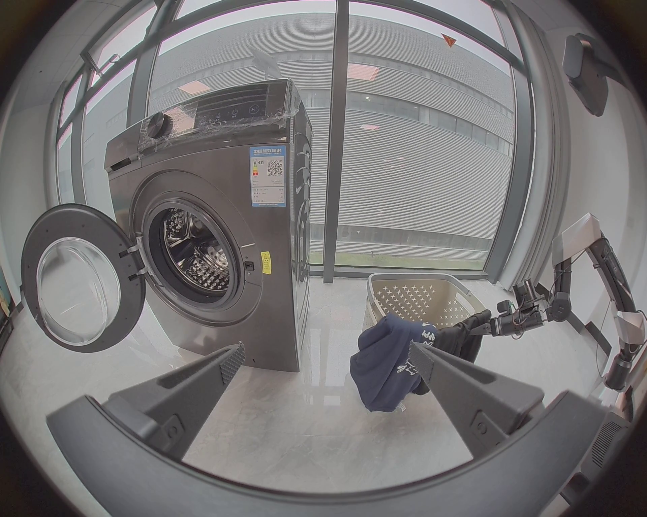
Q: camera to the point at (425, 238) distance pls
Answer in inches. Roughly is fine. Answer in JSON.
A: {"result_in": 46}
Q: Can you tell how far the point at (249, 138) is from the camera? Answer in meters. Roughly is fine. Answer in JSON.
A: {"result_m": 0.25}
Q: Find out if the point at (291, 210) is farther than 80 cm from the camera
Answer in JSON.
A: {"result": false}
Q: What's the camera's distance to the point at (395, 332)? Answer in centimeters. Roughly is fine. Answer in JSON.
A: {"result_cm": 36}
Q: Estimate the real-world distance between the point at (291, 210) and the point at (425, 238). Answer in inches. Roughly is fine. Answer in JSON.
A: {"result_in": 46}
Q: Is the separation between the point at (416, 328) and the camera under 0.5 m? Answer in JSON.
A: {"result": true}
